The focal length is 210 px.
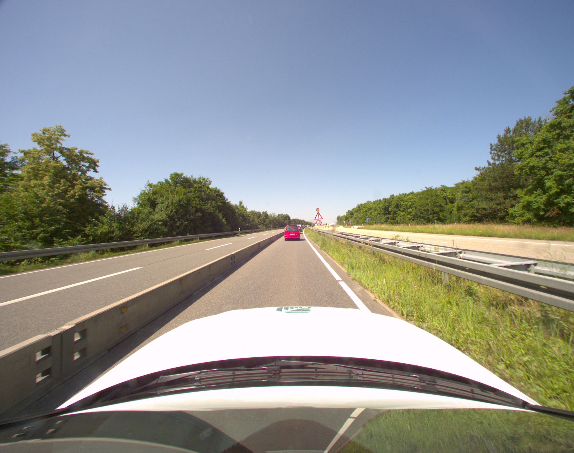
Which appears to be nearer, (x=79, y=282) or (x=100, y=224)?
(x=79, y=282)

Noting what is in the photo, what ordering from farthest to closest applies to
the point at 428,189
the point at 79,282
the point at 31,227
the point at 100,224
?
the point at 428,189 > the point at 100,224 > the point at 31,227 > the point at 79,282

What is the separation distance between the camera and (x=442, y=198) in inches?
2141

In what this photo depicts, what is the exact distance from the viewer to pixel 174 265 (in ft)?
28.5

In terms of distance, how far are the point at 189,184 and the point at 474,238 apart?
30.4m

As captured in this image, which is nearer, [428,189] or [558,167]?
[558,167]

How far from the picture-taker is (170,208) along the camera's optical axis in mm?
22629

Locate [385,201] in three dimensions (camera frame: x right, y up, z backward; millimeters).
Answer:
(30047, 7575, -68572)

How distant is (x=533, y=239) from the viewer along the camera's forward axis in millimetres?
12608

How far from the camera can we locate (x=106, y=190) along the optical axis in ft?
54.4

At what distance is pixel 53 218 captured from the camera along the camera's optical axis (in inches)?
530

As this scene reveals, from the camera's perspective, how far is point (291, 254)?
38.6 ft

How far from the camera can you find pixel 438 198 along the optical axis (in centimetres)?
5413

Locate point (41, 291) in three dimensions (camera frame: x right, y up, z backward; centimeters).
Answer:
(-623, -163, -535)

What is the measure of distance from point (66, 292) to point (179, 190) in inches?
930

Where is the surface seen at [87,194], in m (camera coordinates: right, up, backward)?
(-15.80, 2.34, -16.67)

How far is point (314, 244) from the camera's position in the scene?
17.1m

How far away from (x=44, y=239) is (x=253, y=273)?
46.4 feet

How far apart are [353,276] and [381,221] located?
227ft

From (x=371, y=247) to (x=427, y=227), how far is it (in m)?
23.6

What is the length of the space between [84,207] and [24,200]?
126 inches

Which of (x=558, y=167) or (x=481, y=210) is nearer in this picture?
(x=558, y=167)

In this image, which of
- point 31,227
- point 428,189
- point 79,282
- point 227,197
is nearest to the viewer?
point 79,282
